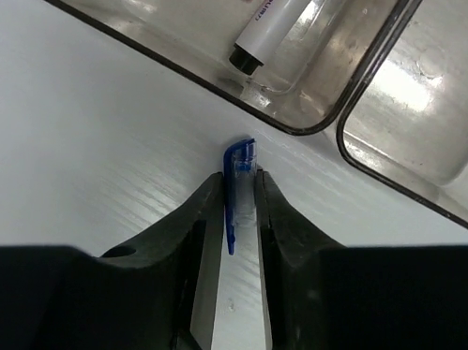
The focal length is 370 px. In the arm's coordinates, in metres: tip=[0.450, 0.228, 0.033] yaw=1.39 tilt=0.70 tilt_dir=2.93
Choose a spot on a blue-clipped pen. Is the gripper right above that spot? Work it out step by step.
Blue-clipped pen: pixel (238, 185)
Spot straight below the gripper: (240, 179)
Offset right in the image ≈ -0.001 m
Offset up in the image ≈ -0.002 m
Image right, in the arm's axes = (cos(yaw), sin(yaw)) = (cos(1.39), sin(1.39)) = (0.180, 0.984)
Image up, in the arm's axes = (-sin(yaw), cos(yaw)) = (-0.984, 0.180)
Move = offset right * image right + offset up * image up = -0.001 * (0.180, 0.984) + (-0.002) * (-0.984, 0.180) = (0.002, -0.001) m
Target = tip + move = (0.450, 0.228) + (0.002, -0.001) = (0.452, 0.227) m
Length of the move = sqrt(0.002^2 + (-0.001)^2) = 0.002 m
Lined up (within 0.02 m)? 0.002 < 0.02, so yes
